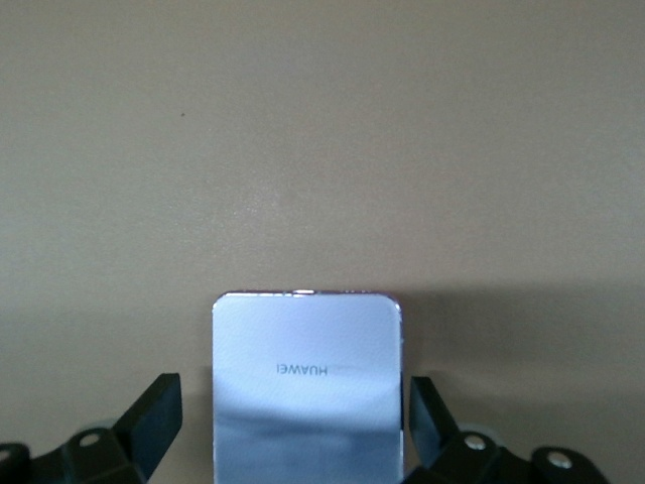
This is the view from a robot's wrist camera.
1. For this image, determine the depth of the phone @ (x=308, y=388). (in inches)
It's roughly 5.7 inches from the lens.
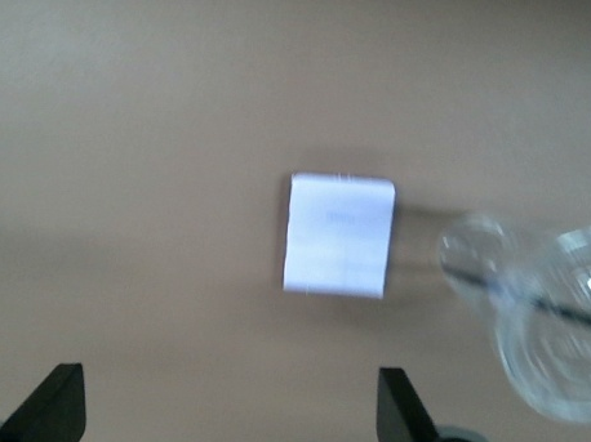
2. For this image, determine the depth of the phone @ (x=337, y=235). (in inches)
It's roughly 14.6 inches from the lens.
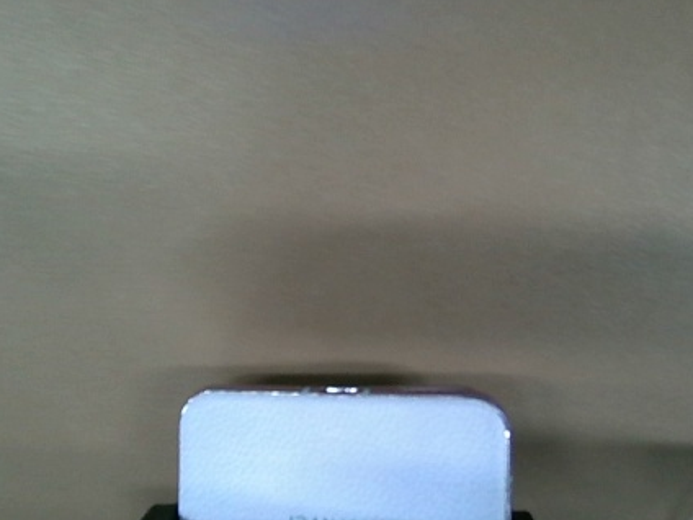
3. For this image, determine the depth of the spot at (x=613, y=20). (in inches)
It's roughly 6.1 inches from the lens.
